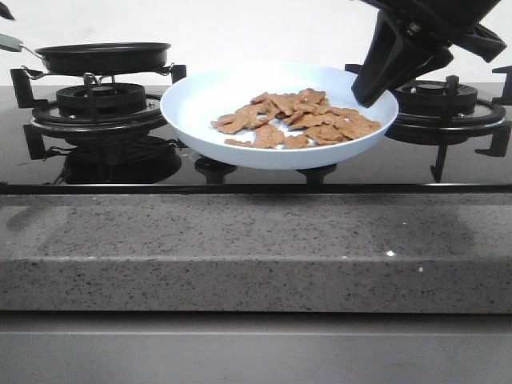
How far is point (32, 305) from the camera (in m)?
0.25
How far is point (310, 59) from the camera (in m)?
0.76
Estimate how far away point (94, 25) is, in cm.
75.2
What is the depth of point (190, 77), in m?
0.36
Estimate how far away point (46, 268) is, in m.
0.24
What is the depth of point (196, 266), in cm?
23.4
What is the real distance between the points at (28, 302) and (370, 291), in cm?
21.3
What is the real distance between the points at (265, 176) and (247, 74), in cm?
47.9
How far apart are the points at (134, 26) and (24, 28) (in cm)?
21.7
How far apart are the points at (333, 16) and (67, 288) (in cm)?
68.2
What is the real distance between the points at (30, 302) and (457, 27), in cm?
33.9
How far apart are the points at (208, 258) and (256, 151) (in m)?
0.07
